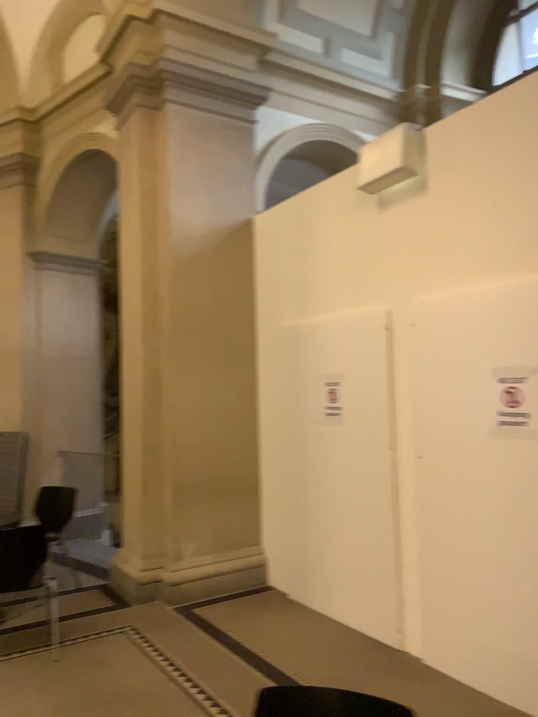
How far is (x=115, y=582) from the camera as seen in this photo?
14.8 ft

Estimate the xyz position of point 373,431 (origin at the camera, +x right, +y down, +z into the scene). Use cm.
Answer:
(66, 48, 385)

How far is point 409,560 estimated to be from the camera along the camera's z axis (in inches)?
140

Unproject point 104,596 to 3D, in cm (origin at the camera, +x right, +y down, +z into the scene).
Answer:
(-124, 179, 445)

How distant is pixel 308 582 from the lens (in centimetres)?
442

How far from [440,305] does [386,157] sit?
0.97 metres

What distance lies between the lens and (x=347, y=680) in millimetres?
3227

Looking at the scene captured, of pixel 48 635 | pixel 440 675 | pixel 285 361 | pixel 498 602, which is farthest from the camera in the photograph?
pixel 285 361

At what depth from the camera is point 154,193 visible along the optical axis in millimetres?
4930

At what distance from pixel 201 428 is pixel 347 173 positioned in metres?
2.27

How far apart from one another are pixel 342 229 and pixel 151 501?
2.57m

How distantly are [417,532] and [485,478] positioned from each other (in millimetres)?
628

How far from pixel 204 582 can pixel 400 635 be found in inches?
66.3

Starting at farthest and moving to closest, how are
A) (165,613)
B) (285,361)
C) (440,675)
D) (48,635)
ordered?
(285,361), (165,613), (48,635), (440,675)

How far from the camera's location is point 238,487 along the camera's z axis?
4.95 m

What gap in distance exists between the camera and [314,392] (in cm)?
439

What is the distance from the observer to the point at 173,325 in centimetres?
477

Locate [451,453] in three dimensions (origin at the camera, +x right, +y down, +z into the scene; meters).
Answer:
(1.00, 0.54, 3.30)

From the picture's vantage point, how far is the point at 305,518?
14.7ft

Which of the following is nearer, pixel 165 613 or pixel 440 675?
pixel 440 675

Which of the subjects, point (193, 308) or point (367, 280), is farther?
point (193, 308)

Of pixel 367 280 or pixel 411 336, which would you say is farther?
pixel 367 280

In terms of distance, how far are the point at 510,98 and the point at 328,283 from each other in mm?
1683
